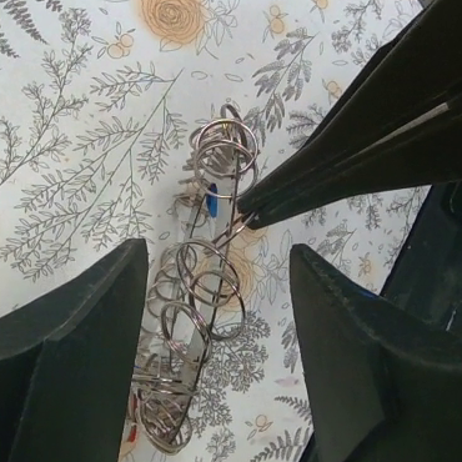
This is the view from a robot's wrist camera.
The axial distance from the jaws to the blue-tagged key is 11 cm.
